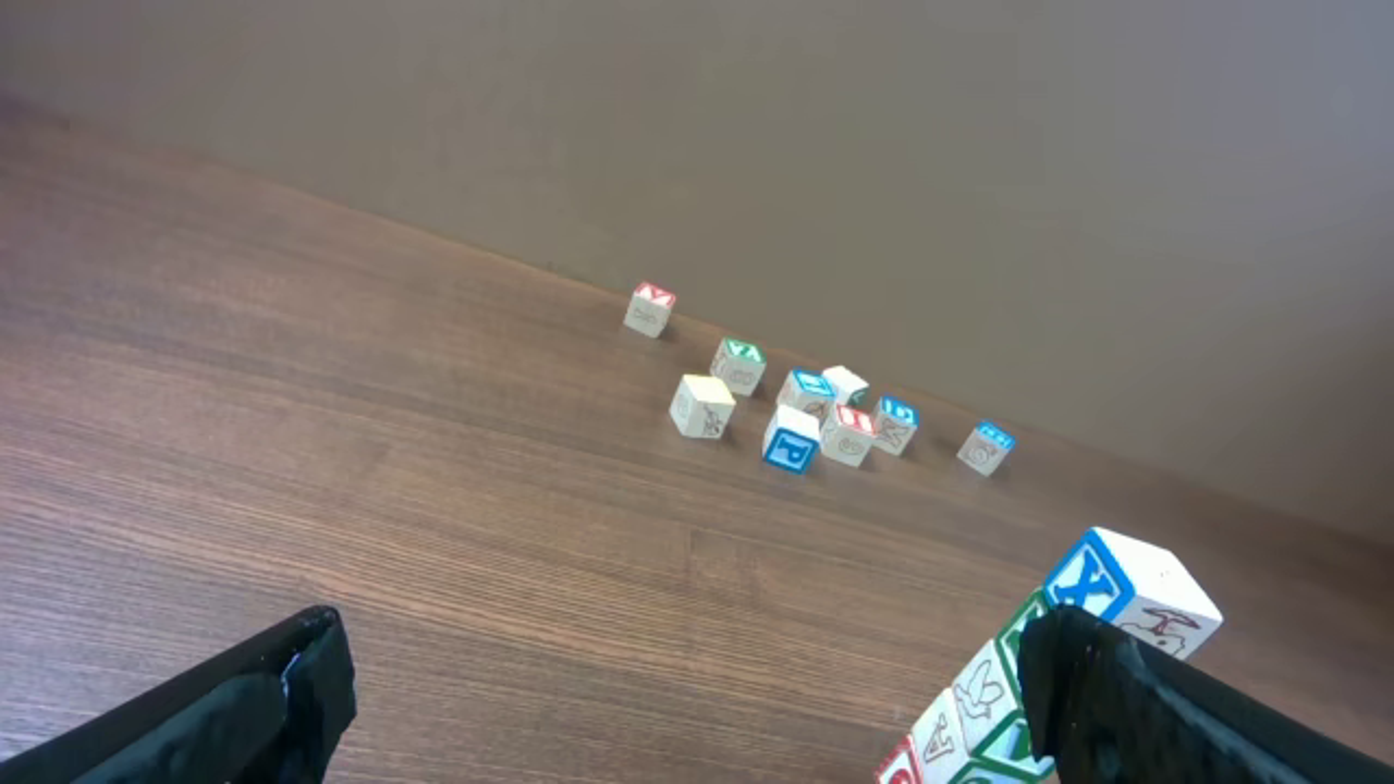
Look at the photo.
For a two-finger grasp, how wide is the blue-printed cube located at (791, 434)? Tell me briefly. -> Around 3.7 cm across.
Could you estimate how far the blue-printed cube located at (791, 434) is from the camera? Tell me briefly. -> I'd say 46.9 cm.
